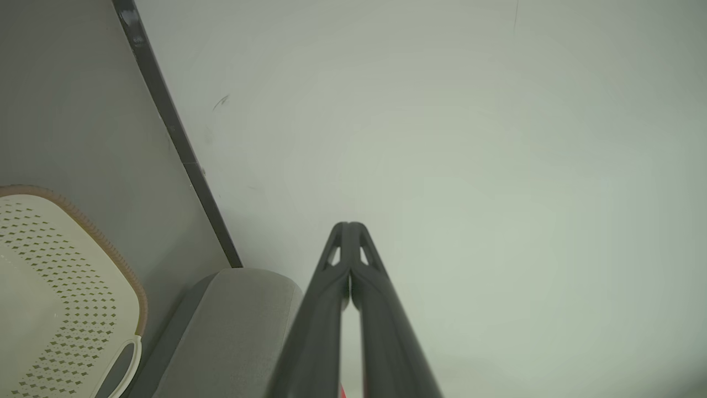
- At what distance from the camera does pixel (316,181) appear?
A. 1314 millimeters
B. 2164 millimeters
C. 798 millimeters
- C
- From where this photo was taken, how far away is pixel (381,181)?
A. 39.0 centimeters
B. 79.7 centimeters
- B
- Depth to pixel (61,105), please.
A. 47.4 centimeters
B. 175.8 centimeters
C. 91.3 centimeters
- A
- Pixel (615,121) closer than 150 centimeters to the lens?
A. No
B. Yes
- B
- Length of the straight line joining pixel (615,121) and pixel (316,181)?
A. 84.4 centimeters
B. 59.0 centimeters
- A
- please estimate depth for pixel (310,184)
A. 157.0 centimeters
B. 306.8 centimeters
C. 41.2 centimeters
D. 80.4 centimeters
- D
